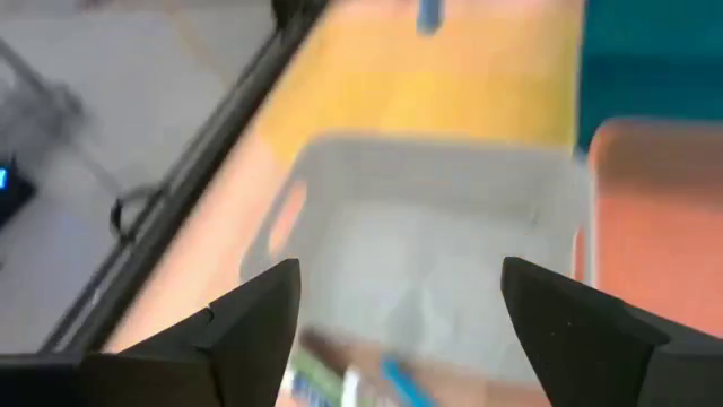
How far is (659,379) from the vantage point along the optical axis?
5.6 cm

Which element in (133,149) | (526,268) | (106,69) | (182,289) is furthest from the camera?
(106,69)

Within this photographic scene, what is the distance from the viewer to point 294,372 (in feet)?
0.828

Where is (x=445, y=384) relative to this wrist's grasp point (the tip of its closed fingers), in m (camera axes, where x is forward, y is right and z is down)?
(0.122, 0.041, 0.094)

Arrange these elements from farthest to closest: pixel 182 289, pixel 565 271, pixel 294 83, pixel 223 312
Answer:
pixel 294 83
pixel 182 289
pixel 565 271
pixel 223 312

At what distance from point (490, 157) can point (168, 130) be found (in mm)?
2077

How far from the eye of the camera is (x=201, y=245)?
0.337 m

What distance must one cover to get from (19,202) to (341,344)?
7.698 feet

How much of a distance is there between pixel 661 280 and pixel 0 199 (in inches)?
98.63

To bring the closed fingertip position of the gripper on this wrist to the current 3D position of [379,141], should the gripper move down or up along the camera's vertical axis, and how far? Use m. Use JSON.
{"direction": "up", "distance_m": 0.066}

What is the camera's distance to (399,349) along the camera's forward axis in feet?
0.792

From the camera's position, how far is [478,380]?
9.03 inches

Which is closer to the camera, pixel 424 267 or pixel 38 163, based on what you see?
pixel 424 267

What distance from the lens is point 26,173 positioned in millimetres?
1967

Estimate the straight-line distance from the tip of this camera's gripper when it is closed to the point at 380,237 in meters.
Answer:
0.190

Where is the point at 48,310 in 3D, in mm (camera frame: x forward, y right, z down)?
(1429, -1250, 408)

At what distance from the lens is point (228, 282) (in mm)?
309

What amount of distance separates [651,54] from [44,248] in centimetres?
217.4

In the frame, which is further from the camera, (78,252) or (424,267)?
(78,252)

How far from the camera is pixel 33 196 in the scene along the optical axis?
187.4 cm

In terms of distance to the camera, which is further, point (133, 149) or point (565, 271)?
point (133, 149)

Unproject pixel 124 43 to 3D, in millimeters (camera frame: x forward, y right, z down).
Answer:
(2668, -1768, -1205)

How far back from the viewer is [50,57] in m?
2.799

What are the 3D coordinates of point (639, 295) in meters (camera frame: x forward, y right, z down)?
(0.235, 0.179, 0.058)

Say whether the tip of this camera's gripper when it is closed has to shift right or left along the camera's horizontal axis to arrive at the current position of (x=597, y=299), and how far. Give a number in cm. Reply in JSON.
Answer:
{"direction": "right", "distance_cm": 3.8}

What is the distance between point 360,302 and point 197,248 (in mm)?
169

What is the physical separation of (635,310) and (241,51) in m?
2.534
